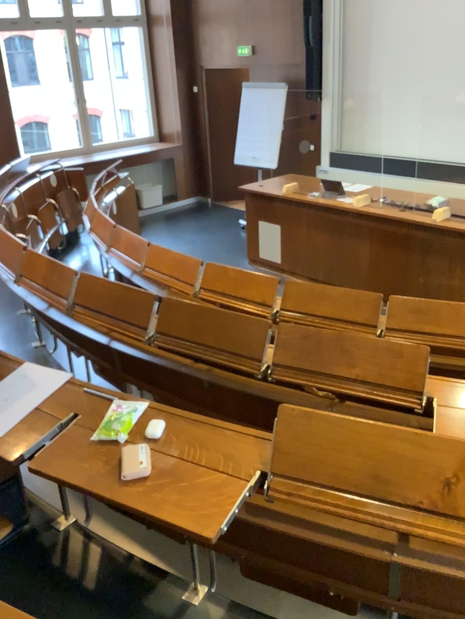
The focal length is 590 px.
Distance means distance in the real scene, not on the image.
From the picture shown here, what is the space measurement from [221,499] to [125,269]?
311cm

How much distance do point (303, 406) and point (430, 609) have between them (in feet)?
2.54

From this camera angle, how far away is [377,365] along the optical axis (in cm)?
208

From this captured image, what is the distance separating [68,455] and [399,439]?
839mm

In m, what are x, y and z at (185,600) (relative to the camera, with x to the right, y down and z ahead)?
(-0.16, 0.98, 2.01)

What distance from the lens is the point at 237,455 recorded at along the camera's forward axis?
4.82 feet

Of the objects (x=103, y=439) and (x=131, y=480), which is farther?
(x=103, y=439)

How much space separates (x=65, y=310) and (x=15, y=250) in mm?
717

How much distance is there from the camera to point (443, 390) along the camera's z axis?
2019mm

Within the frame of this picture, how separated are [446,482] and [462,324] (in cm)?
166

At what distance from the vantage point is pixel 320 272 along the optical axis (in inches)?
122

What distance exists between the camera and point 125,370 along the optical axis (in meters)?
3.23

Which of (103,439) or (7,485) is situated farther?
(7,485)

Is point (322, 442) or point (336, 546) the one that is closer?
point (322, 442)

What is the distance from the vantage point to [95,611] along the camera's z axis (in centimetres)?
198

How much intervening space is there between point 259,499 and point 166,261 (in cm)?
253

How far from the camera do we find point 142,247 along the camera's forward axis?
4013mm

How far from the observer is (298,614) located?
2188mm

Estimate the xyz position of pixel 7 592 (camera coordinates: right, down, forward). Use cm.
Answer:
(-74, 93, 196)

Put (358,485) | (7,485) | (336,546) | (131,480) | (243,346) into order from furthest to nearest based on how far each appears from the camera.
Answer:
1. (243,346)
2. (7,485)
3. (336,546)
4. (131,480)
5. (358,485)

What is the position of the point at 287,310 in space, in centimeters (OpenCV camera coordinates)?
(29, 1, 310)

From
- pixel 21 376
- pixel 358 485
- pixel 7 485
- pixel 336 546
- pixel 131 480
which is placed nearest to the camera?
pixel 358 485

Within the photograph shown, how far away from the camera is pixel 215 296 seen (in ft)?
11.2
